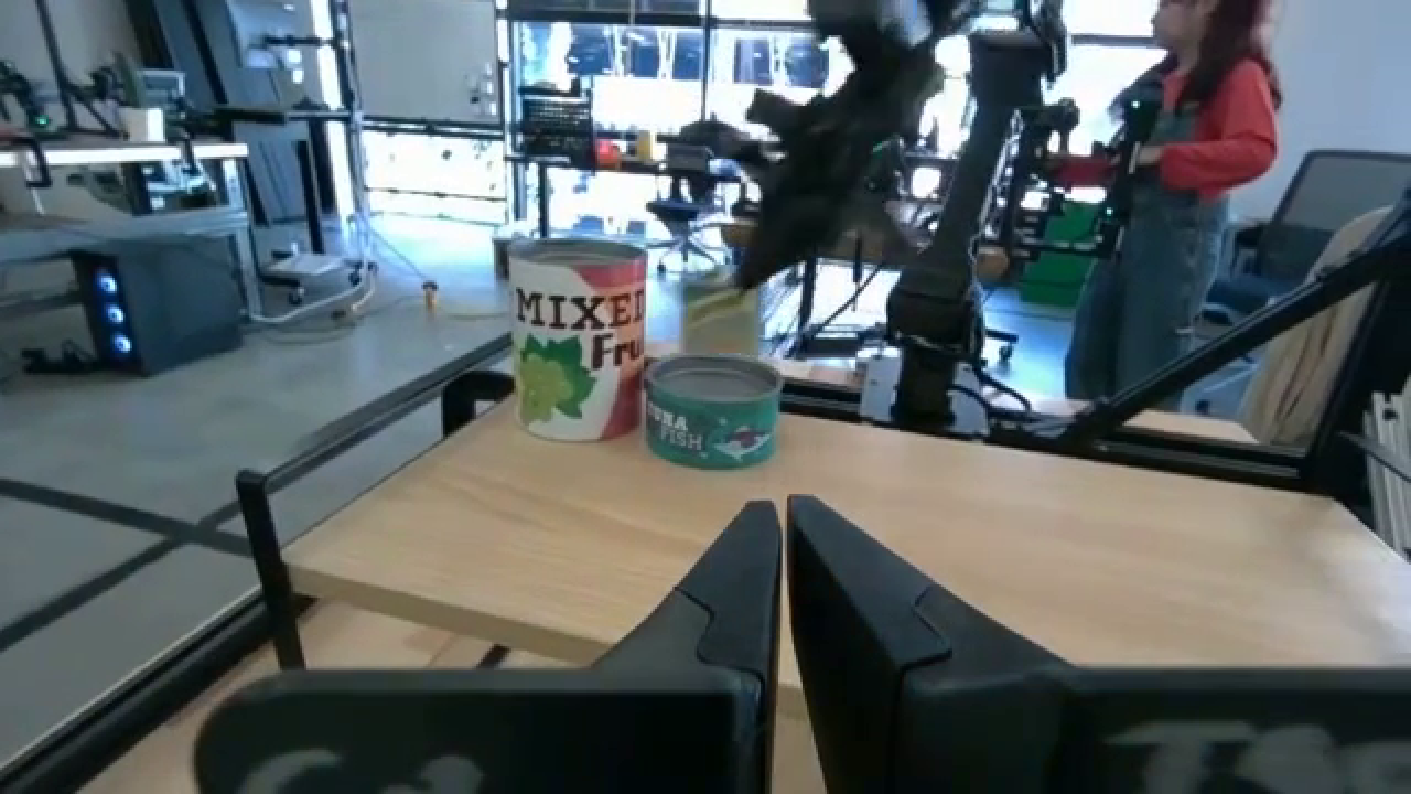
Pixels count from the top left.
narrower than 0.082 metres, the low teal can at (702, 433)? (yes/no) Yes.
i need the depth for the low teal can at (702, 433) 0.304 metres.
